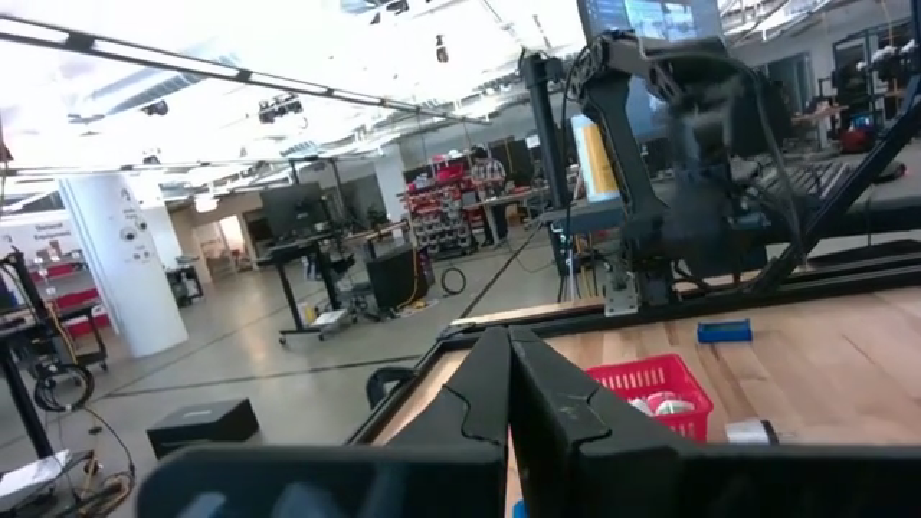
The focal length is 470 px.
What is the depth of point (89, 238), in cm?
454.1
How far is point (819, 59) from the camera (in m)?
4.379
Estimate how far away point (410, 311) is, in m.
4.373
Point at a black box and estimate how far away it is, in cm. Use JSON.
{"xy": [219, 422], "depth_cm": 256.8}
